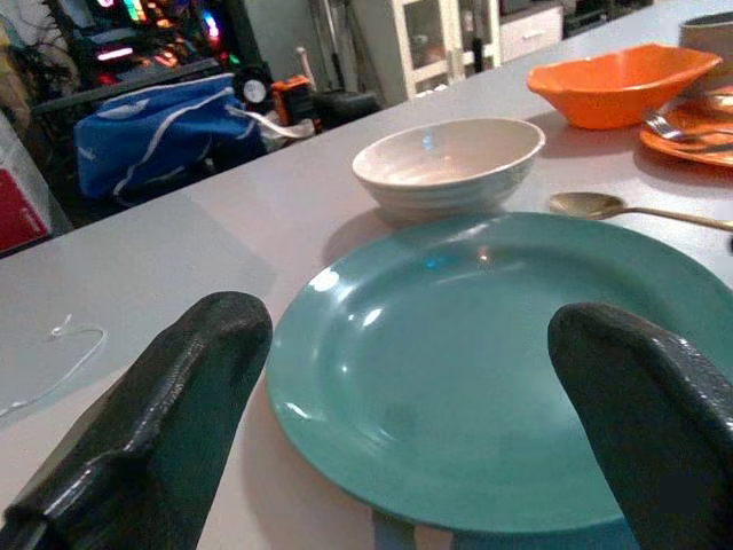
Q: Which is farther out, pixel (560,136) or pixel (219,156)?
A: Pixel (219,156).
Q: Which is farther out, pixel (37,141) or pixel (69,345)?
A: Pixel (37,141).
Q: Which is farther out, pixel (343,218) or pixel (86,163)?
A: Pixel (86,163).
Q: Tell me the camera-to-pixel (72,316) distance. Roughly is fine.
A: ~16 in.
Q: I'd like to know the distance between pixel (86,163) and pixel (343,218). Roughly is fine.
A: ~20 in.
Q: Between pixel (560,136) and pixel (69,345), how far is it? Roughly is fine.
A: ~20 in.
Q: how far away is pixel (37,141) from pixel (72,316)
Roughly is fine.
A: ~27 in.
